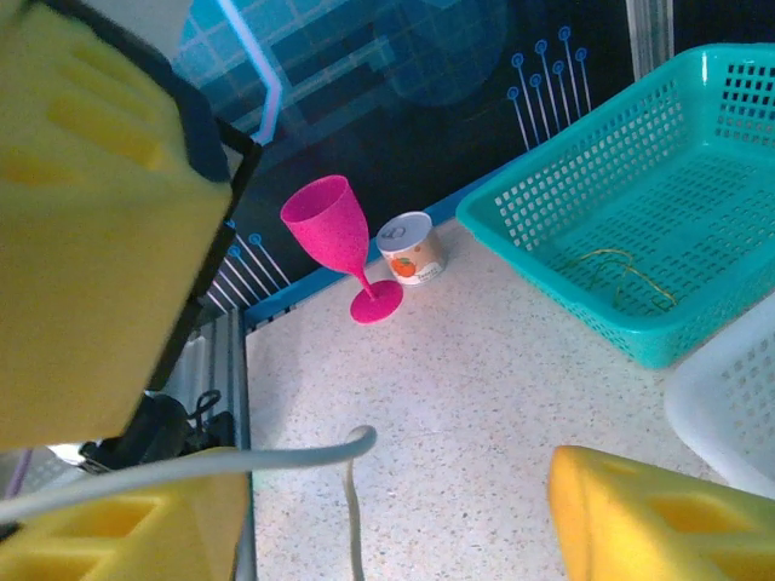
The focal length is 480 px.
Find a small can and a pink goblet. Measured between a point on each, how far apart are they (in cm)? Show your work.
Small can: at (407, 241), depth ≈ 57.2 cm
Pink goblet: at (329, 214), depth ≈ 48.5 cm
Difference across the image ≈ 8.4 cm
Depth difference = 57.2 − 48.5 = 8.7 cm
Total distance = √(difference across the image² + depth difference²) = √(8.4² + 8.7²) = 12.1 cm
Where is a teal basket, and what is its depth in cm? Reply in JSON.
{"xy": [636, 217], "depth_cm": 52.1}
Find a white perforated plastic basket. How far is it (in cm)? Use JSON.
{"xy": [719, 393], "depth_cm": 28.0}
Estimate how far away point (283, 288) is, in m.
0.755
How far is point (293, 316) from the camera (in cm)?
67.0
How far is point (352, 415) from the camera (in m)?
0.499
